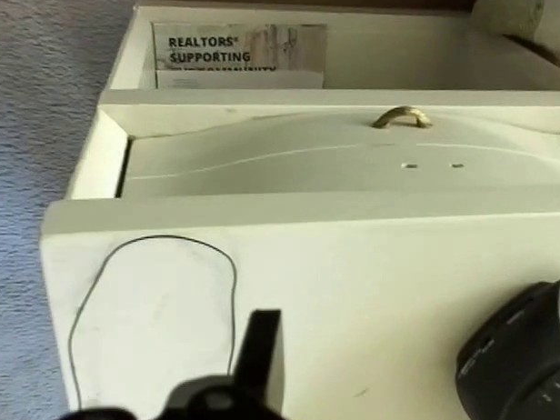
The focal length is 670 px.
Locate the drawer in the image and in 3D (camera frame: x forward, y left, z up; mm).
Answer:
(301,159), at (500, -17, 37)

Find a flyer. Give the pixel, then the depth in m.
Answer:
(237,49), 0.937 m

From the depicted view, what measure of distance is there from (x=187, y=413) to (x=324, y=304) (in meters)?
0.275

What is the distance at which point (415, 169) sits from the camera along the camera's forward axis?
19.03 inches

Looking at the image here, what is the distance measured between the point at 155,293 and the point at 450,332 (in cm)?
18.0

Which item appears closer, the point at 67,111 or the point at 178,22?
the point at 178,22

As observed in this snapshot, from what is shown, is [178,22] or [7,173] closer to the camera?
[178,22]

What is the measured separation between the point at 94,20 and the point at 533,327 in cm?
77.4

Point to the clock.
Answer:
(546,385)

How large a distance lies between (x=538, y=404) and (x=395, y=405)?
0.093m

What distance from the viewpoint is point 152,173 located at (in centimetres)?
51.0

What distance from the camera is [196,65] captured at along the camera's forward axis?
3.078 feet

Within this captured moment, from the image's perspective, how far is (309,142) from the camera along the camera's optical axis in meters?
0.528

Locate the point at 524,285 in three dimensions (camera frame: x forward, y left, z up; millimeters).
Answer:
(397, -150, -46)

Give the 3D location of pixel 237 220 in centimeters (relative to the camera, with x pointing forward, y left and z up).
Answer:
(36.0, 2.2, -0.6)

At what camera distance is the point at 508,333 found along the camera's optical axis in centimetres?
38.2

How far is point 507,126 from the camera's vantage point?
0.612 metres

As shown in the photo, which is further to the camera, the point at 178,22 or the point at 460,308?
the point at 178,22

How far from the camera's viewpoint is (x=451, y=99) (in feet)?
2.065

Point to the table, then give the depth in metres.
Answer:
[345,300], 0.385 metres

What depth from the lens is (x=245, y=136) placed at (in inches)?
21.69
